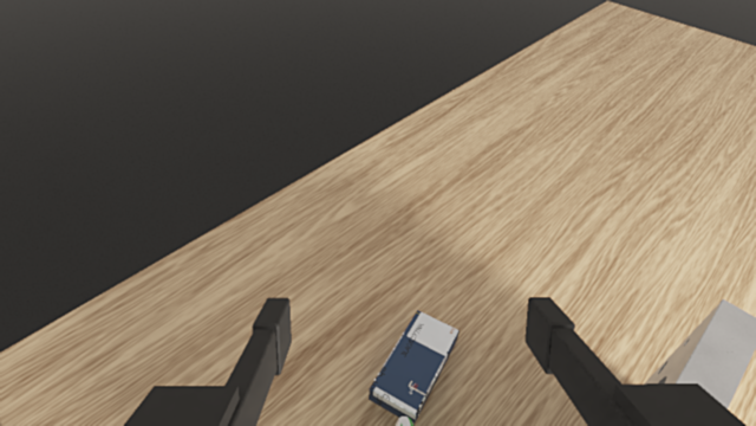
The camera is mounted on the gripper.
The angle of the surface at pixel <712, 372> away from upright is 90°.
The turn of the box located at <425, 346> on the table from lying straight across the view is 60°.
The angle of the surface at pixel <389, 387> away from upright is 90°.
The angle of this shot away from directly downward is 45°.
